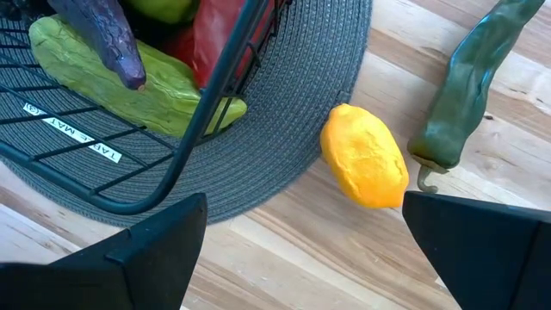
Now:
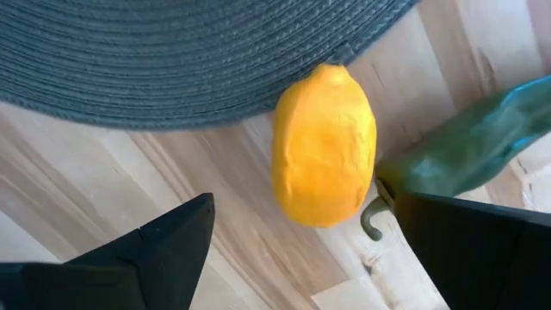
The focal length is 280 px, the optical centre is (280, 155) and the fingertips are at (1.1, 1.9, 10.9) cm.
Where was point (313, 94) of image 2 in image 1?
[335, 125]
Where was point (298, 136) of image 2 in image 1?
[339, 152]
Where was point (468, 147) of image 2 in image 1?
[450, 101]
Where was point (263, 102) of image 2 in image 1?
[313, 151]
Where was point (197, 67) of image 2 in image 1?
[266, 153]
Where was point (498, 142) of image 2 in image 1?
[467, 86]
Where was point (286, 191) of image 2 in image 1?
[352, 188]
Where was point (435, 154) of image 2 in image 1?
[432, 117]
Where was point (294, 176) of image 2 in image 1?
[352, 175]
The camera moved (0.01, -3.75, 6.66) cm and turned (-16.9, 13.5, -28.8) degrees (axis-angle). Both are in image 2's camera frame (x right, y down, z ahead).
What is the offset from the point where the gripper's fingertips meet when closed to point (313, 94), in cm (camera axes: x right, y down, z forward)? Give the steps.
Match in image 1: (335, 125)
Lens distortion: small
With the camera's turn undone = (335, 125) rotated by (16.9, -13.5, 28.8) degrees = (301, 57)
Shift in y = 57 - 94 = -37 px
Pixels from centre = 57 - 155 = -98 px
Depth = (focal length * move down - pixels from centre * move ahead) / shift = (280 * (-3.75) - (-98) * 6.66) / (-37) = (-1050 - (-652.68)) / (-37) = -397.32 / (-37) = 10.7 cm
Right of the camera = (x - centre x) * depth / focal length = (313 - 280) * 10.7 / 280 = 1.3 cm
Down from the camera = (y - centre y) * depth / focal length = (94 - 155) * 10.7 / 280 = -2.3 cm
From the fingertips = (right, down, depth) - fingertips = (1.3, -2.3, 10.7) - (1.1, 1.9, 10.9) = (0.2, -4.2, -0.2) cm
Between the fingers? no
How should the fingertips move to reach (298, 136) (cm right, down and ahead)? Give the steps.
Match in image 1: (339, 152)
Lens distortion: small
With the camera's turn undone = (339, 152) rotated by (16.9, -13.5, 28.8) degrees = (290, 84)
Shift in y = 84 - 136 = -52 px
Pixels from centre = 84 - 155 = -71 px
Depth = (focal length * move down - pixels from centre * move ahead) / shift = (280 * (-3.75) - (-71) * 6.66) / (-52) = (-1050 - (-472.86)) / (-52) = -577.14 / (-52) = 11.1 cm
Right of the camera = (x - centre x) * depth / focal length = (298 - 280) * 11.1 / 280 = 0.7 cm
Down from the camera = (y - centre y) * depth / focal length = (136 - 155) * 11.1 / 280 = -0.8 cm
From the fingertips = (right, down, depth) - fingertips = (0.7, -0.8, 11.1) - (1.1, 1.9, 10.9) = (-0.4, -2.7, 0.2) cm
Between the fingers? no
